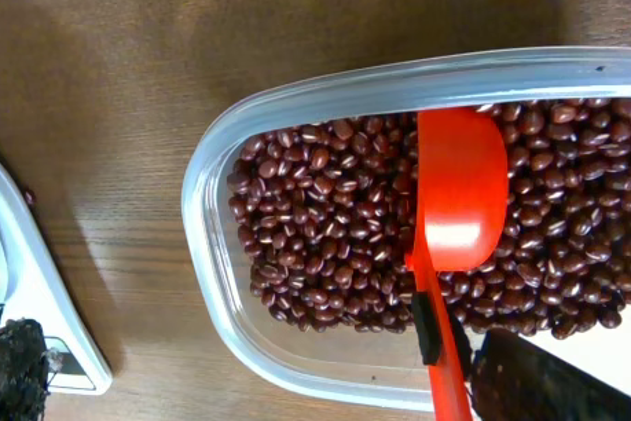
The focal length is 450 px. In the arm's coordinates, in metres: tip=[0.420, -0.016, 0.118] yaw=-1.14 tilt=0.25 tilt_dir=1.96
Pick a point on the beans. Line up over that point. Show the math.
Beans: pixel (311, 224)
Spot straight below the gripper: (320, 198)
Gap right in the image ≈ -0.003 m
Gap up in the image ≈ -0.011 m
Image right, in the arm's axes = (cos(yaw), sin(yaw)) = (cos(-1.14), sin(-1.14)) = (0.418, -0.909)
Image up, in the arm's axes = (-sin(yaw), cos(yaw)) = (0.909, 0.418)
Move = gap right × image right + gap up × image up = -0.003 × (0.418, -0.909) + (-0.011) × (0.909, 0.418) = (-0.011, -0.002) m
Goal = tip + move = (0.420, -0.016) + (-0.011, -0.002) = (0.409, -0.018) m
Length of the move = √((-0.011)² + (-0.002)²) = 0.011 m
Lined up to begin with (within 0.02 m)? 0.011 < 0.02, so yes
